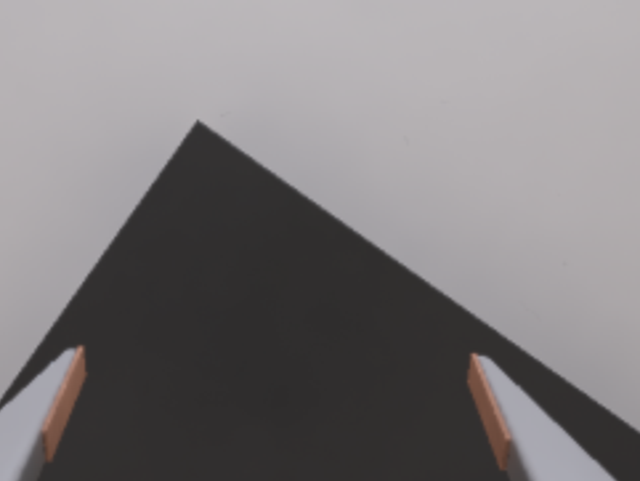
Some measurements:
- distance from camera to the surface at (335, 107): 27 centimetres
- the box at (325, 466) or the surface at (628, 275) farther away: The surface at (628, 275)
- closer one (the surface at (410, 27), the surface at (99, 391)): The surface at (99, 391)
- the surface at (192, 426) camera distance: 23 centimetres
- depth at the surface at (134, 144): 27 centimetres
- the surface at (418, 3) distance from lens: 27 centimetres
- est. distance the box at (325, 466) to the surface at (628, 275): 14 centimetres
